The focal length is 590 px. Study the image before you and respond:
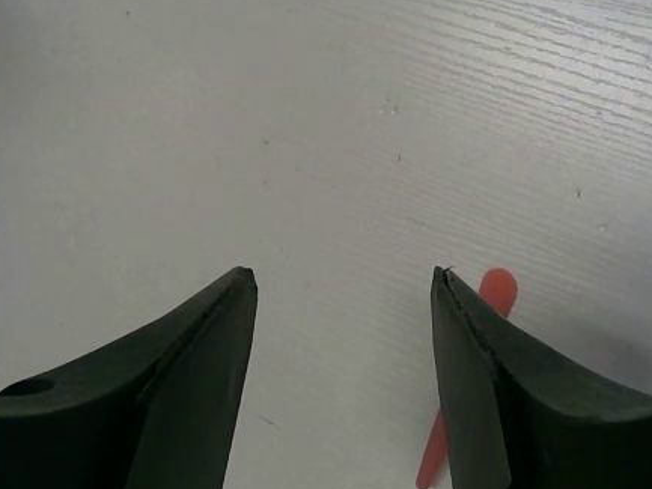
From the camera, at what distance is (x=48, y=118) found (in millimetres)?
400

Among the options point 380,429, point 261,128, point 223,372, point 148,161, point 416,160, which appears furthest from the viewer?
point 148,161

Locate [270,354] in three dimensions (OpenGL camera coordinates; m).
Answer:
(-0.029, -0.058, -0.321)

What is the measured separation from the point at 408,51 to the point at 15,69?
0.294m

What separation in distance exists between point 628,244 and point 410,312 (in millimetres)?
100

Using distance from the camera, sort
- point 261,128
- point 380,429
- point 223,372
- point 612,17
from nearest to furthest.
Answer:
point 223,372
point 612,17
point 380,429
point 261,128

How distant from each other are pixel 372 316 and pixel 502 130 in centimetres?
10.7

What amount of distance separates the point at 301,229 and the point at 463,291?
0.184 m

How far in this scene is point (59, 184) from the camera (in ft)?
1.310

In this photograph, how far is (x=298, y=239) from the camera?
0.305 m

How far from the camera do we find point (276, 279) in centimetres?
31.5

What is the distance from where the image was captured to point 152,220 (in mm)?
357

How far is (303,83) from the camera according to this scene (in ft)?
0.971

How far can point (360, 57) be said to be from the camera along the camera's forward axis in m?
0.279

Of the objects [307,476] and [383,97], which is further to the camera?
[307,476]

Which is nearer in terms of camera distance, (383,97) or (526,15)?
(526,15)

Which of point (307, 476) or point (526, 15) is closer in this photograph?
point (526, 15)

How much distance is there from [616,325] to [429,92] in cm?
12.7

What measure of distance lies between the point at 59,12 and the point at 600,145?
34.3cm

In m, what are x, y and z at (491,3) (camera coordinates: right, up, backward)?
(0.071, 0.104, -0.244)

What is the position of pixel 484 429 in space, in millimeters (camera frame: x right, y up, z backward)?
(23, -27, -86)

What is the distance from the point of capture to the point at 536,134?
240mm

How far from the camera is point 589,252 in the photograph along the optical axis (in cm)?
23.3
